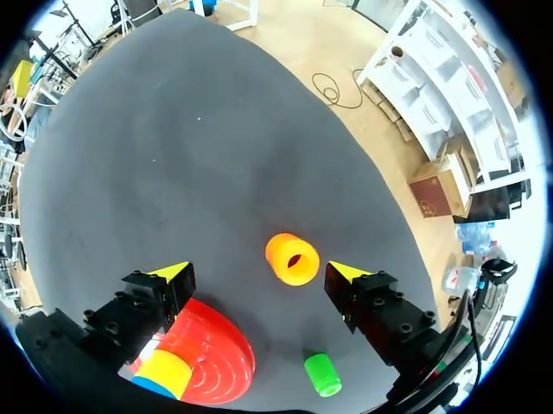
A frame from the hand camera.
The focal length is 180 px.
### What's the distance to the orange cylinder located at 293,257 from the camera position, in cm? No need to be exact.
11 centimeters

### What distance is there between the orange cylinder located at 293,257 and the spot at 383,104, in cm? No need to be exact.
145 centimeters

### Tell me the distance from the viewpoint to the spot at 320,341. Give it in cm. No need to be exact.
14 centimeters

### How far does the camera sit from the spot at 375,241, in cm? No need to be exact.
15 centimeters

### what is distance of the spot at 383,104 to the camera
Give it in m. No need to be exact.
1.01 meters

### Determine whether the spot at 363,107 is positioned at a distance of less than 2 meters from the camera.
yes

